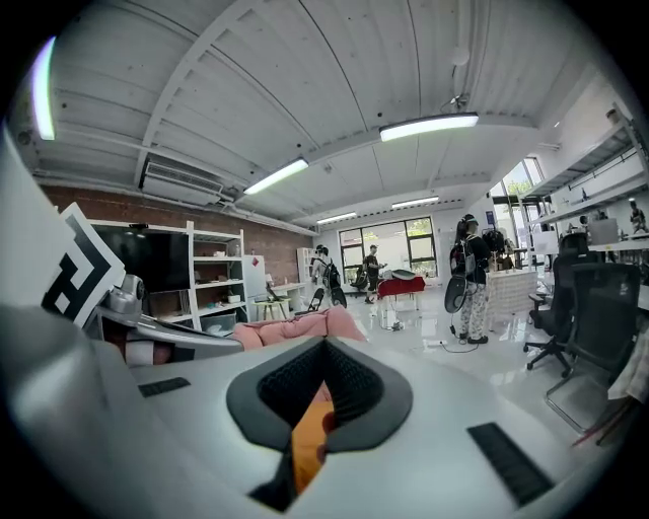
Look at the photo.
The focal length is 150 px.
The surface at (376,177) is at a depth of 286 centimeters.
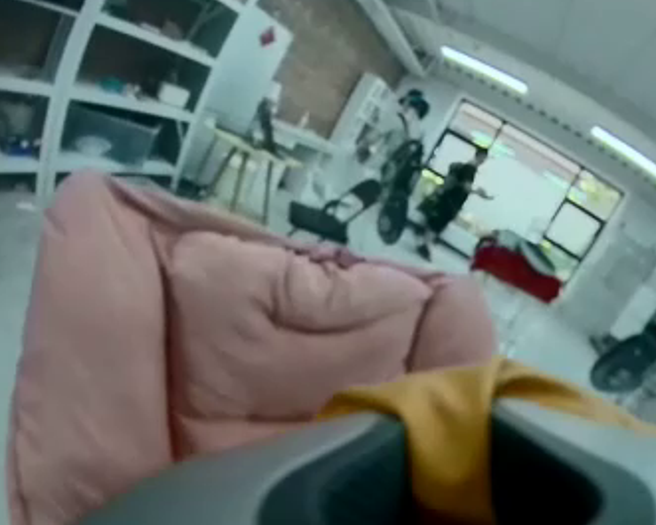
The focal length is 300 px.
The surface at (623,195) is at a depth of 284 centimeters.
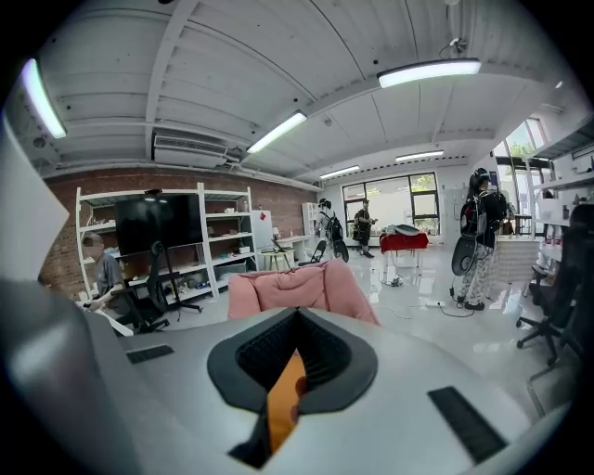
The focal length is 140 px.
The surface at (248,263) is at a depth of 306 centimeters.
